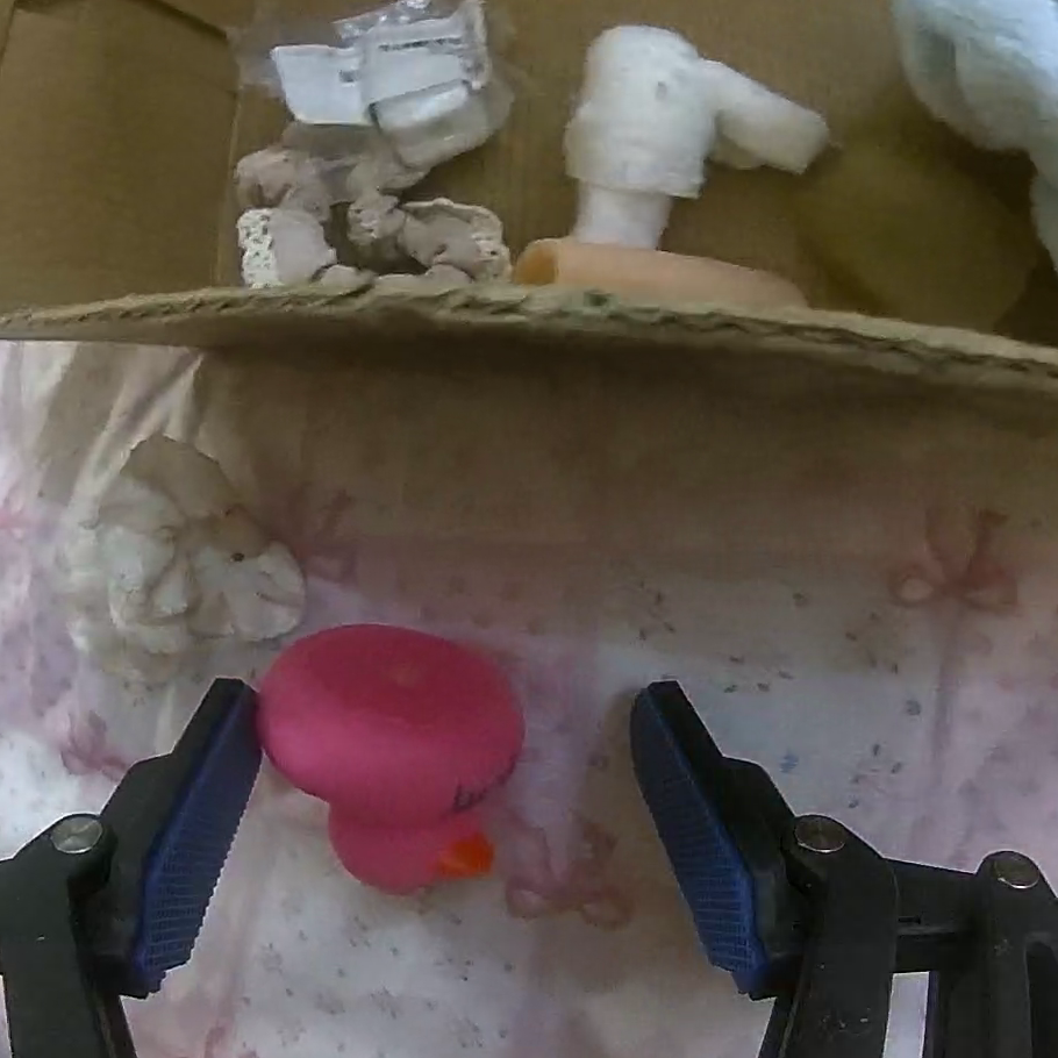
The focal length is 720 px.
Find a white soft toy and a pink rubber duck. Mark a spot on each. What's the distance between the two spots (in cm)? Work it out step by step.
White soft toy: at (658, 138), depth ≈ 10.9 cm
Pink rubber duck: at (393, 749), depth ≈ 10.2 cm
Difference across the image ≈ 11.0 cm
Depth difference = 10.9 - 10.2 = 0.7 cm
Total distance = sqrt(difference across the image^2 + depth difference^2) = sqrt(11.0^2 + 0.7^2) = 11.0 cm
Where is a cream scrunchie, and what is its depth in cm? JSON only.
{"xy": [181, 574], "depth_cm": 13.6}
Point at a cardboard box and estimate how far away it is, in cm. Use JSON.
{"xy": [571, 319], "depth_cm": 5.1}
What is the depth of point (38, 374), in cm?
19.1
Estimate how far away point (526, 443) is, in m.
0.137
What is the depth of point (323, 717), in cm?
10.6
